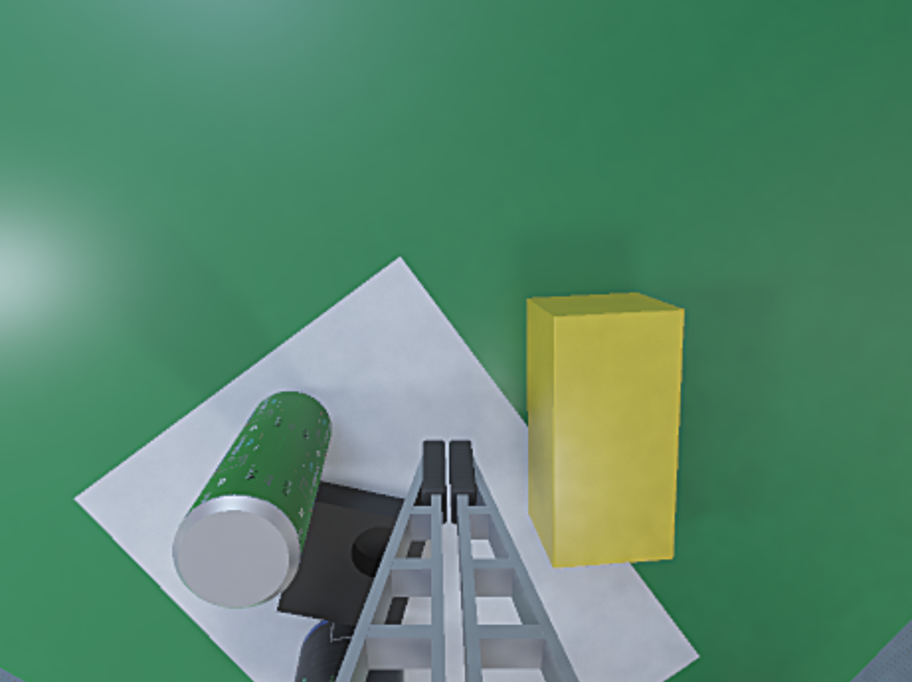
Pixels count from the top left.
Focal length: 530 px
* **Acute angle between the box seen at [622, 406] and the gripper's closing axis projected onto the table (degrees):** 88°
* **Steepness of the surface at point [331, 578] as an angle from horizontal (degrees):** 0°
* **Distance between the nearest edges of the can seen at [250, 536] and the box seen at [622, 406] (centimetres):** 13.2 centimetres
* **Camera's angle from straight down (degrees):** 16°
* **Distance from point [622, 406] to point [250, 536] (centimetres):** 20.5 centimetres
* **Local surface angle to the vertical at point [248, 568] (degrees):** 90°
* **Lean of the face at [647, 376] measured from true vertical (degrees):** 90°
